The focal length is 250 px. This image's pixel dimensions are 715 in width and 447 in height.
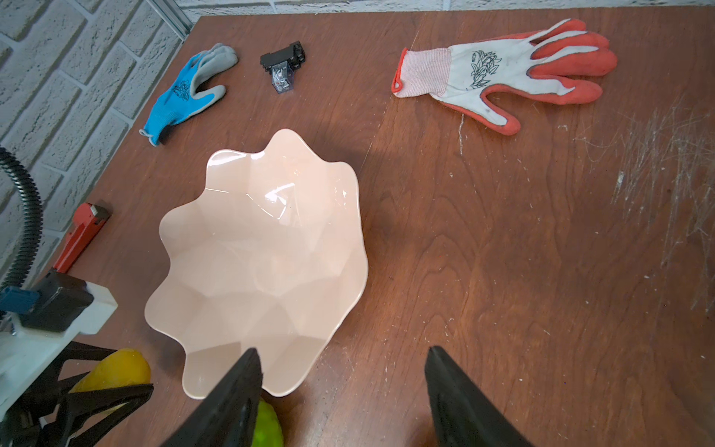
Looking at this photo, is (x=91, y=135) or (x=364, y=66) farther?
(x=91, y=135)

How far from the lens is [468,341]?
227mm

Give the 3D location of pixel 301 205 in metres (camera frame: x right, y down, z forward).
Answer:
(-0.053, -0.015, 0.312)

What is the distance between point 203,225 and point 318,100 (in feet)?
0.766

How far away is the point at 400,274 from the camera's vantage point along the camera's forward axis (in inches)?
10.39

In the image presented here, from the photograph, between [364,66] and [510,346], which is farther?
[364,66]

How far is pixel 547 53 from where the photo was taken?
270mm

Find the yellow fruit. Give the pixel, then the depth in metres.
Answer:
(112,371), 0.247 metres

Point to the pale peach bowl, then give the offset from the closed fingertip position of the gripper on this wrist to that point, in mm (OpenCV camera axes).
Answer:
(255,251), offset (-112, -10, 227)

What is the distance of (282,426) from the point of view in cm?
25.2

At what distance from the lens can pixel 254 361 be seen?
0.274 ft

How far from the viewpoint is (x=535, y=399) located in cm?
20.2

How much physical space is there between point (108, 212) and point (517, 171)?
0.644 metres

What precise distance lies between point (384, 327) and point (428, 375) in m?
0.164

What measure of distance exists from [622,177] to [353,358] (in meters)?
0.298

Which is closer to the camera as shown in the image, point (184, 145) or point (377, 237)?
point (377, 237)

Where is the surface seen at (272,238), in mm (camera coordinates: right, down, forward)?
(-91, 24, 319)

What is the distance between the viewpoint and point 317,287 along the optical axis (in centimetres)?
26.7

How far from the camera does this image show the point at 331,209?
0.288 m
